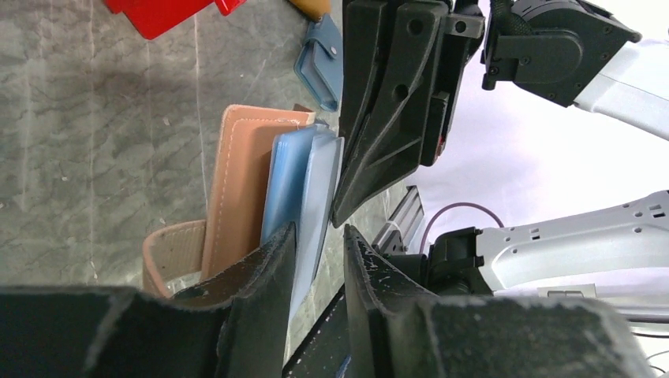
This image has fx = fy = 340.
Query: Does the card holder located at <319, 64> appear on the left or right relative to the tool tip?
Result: For the card holder located at <319, 64>, it's left.
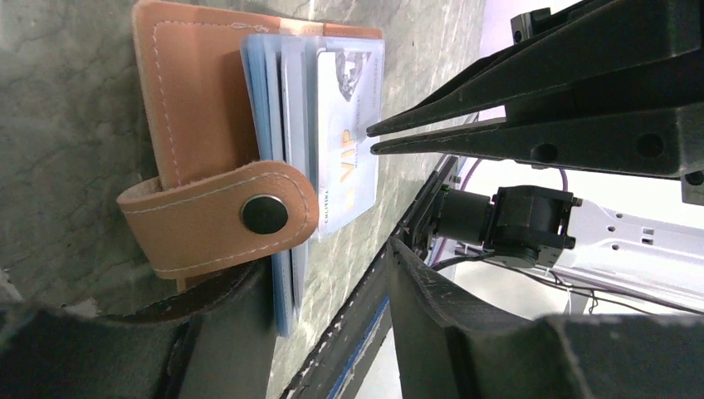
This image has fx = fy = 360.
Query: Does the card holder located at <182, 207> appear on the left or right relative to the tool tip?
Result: For the card holder located at <182, 207>, it's left.
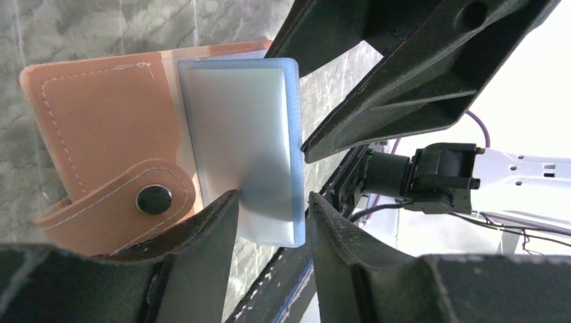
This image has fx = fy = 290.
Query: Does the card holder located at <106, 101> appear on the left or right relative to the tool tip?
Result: For the card holder located at <106, 101>, it's left.
